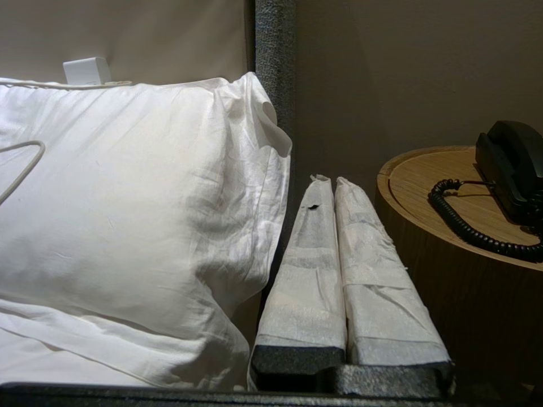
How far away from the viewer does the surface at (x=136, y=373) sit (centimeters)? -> About 27.3 cm from the camera.
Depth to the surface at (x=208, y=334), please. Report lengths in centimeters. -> Roughly 30.4 cm from the viewpoint.
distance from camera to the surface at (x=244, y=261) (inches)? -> Looks like 14.9 in.
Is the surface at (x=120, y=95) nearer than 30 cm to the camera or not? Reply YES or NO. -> NO
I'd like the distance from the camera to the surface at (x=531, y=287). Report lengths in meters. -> Roughly 0.330 m from the viewpoint.
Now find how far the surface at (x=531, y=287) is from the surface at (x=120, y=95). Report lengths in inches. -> Around 21.3 in, point to point.
